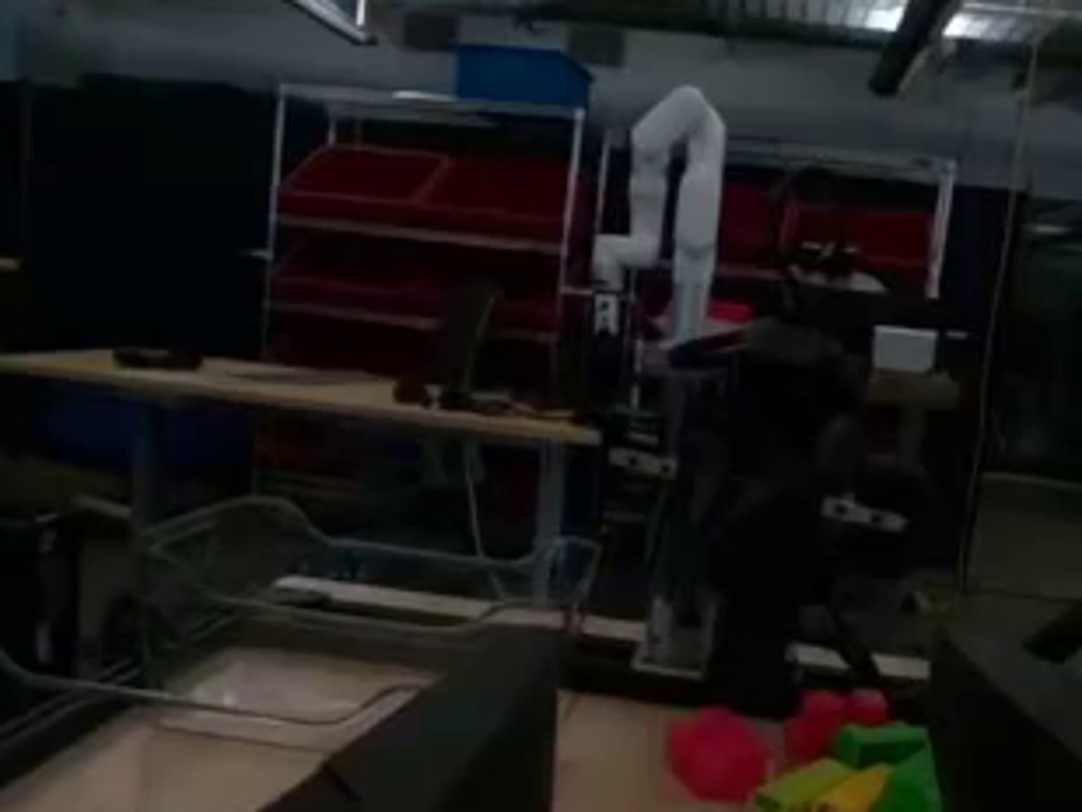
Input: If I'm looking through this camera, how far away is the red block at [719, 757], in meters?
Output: The camera is 0.633 m from the red block at [719, 757].
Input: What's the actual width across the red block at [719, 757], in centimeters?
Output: About 5.7 cm across.
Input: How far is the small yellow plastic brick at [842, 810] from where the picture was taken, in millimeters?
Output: It's about 613 mm away.
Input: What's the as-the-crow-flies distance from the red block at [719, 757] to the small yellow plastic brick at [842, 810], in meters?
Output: ~0.072 m
